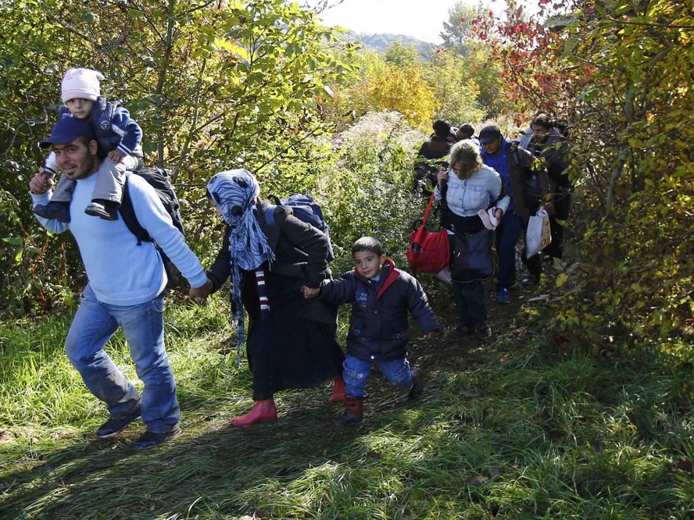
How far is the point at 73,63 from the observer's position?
6215 millimetres

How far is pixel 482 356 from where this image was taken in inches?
204

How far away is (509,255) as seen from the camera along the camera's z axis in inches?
257

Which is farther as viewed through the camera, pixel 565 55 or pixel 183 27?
pixel 183 27

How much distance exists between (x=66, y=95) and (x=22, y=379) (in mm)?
2389

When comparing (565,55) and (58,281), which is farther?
(58,281)

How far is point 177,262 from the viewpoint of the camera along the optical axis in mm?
3781

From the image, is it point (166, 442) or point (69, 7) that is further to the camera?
point (69, 7)

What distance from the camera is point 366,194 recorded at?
739 centimetres

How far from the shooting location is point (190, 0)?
6.02 meters

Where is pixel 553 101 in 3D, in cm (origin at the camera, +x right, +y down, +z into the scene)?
(250, -191, 812)

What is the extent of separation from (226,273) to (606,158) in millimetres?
2664

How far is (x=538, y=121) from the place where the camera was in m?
6.55

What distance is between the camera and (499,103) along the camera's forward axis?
72.1 feet

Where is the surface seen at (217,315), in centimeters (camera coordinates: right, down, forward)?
(-125, 54, 642)

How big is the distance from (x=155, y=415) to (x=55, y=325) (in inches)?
88.5

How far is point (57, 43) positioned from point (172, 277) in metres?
3.59

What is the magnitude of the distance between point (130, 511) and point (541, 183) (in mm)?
4444

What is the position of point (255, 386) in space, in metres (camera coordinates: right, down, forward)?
(-0.61, 0.84, 4.43)

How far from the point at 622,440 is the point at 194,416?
281 centimetres

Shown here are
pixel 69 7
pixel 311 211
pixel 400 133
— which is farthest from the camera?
pixel 400 133

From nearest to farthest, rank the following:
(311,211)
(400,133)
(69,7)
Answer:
(311,211)
(69,7)
(400,133)

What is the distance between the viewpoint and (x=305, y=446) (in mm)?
4016
